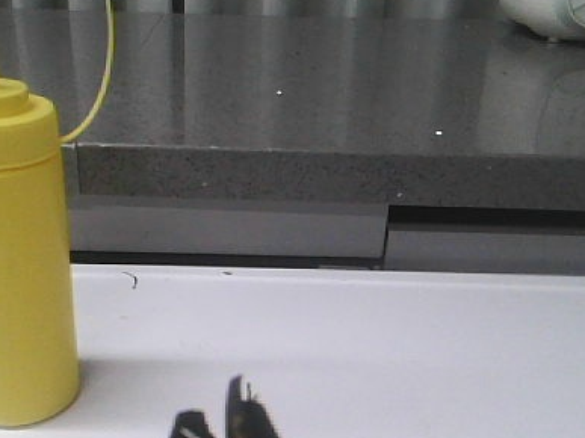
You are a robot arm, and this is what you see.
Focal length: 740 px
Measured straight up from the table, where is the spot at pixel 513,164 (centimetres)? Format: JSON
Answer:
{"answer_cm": 8.9}
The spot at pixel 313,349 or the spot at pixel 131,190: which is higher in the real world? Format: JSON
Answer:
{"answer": "spot at pixel 131,190"}
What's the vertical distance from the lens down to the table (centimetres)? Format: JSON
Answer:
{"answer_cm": 25.3}
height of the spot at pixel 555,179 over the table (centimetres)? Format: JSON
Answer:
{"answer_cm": 7.9}
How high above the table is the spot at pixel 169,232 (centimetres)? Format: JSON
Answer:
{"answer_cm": 2.3}
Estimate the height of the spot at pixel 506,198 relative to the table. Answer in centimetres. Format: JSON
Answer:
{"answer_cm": 6.4}
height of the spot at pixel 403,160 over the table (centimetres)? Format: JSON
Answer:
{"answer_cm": 9.0}
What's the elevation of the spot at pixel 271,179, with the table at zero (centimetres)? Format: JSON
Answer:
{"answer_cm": 7.3}
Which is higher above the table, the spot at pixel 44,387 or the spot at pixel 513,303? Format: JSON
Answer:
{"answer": "spot at pixel 44,387"}
